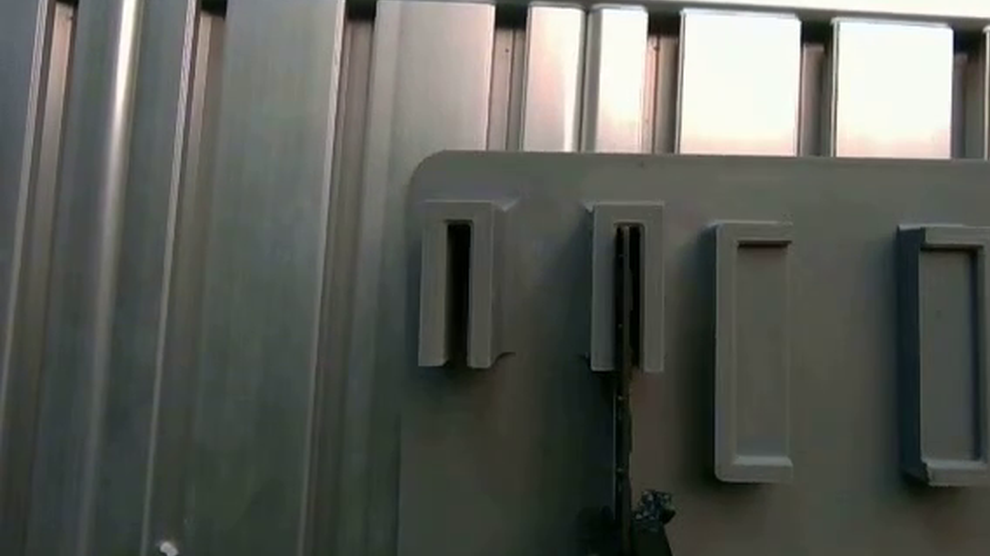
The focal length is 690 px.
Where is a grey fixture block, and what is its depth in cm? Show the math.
Position in the image: (950, 265)
Edge pixels: (948, 226), (954, 486)
Span in the image = sqrt((954 - 948)^2 + (486 - 226)^2) = 260 px
True span ≈ 5.9 cm
Depth = focal length * true span / span in the image = 690 * 5.9 / 260 = 15.7 cm
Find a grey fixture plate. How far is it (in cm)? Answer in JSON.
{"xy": [858, 408], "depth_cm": 16.6}
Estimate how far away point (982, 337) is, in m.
0.156
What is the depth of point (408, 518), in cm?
16.7
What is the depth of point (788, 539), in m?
0.165
